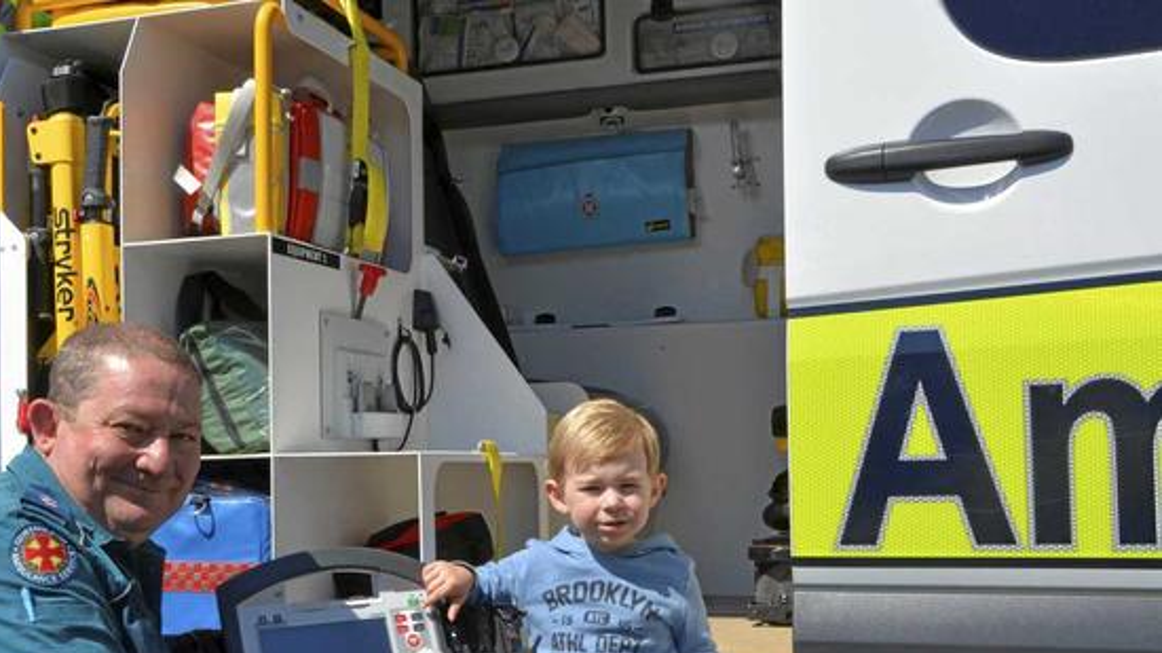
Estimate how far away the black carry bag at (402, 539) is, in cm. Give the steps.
Edges: (334, 575), (492, 535)
True size: about 37.0 cm
Size in pixels = sqrt((492 - 334)^2 + (575 - 535)^2) = 163 px
Focal length: about 1420 px
Depth = focal length * true size / size in pixels = 1420 * 37.0 / 163 = 322.3 cm
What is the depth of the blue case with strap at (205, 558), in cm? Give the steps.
Edges: (210, 482), (210, 629)
True size: about 29.2 cm
Size in pixels = 629 - 482 = 147 px
Depth = focal length * true size / size in pixels = 1420 * 29.2 / 147 = 282.1 cm
